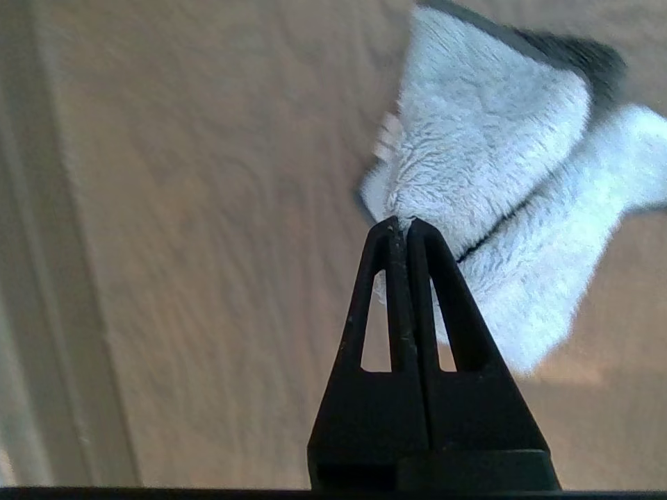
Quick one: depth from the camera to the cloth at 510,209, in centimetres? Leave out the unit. 18
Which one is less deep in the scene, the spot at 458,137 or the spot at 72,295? spot at 458,137
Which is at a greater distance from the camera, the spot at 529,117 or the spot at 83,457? spot at 83,457
